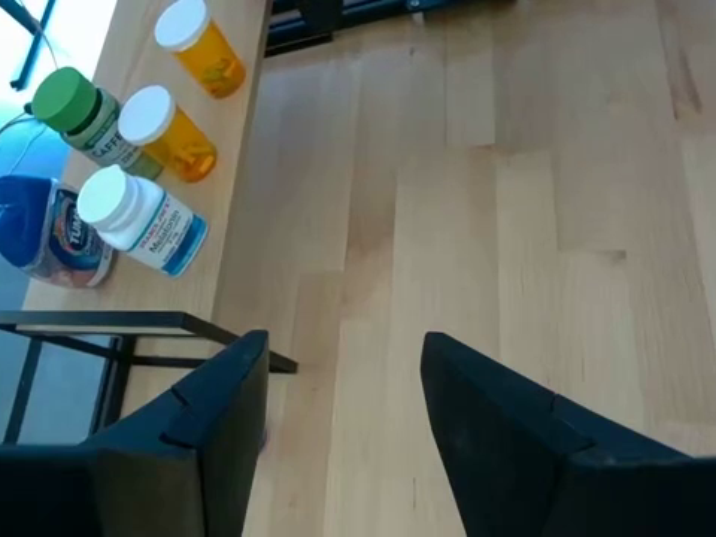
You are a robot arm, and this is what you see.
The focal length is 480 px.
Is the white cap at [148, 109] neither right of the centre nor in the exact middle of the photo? yes
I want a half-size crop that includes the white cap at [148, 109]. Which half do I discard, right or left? right
